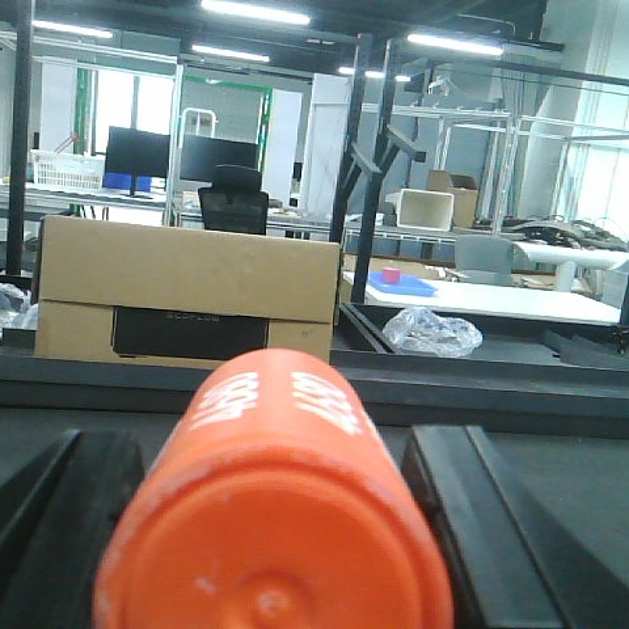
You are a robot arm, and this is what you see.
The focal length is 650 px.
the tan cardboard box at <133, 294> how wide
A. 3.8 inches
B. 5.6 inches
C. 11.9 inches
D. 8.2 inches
D
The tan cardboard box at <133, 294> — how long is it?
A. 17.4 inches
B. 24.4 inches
A
